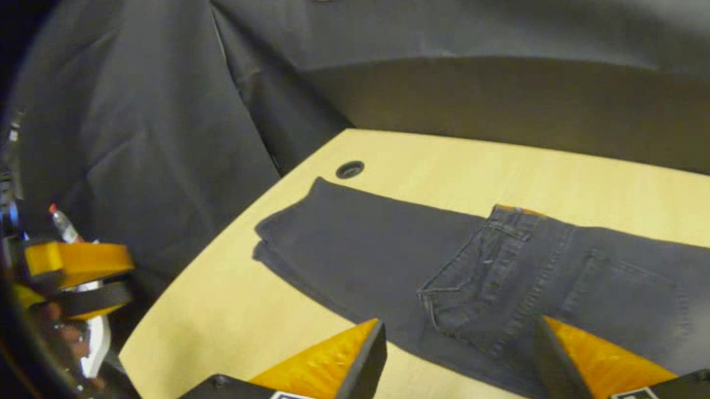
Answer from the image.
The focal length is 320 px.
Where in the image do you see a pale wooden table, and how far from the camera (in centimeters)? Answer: x=611, y=180, 33.0 centimetres
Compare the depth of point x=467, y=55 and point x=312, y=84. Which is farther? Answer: Point x=312, y=84.
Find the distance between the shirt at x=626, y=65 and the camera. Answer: This photo doesn't show any shirt.
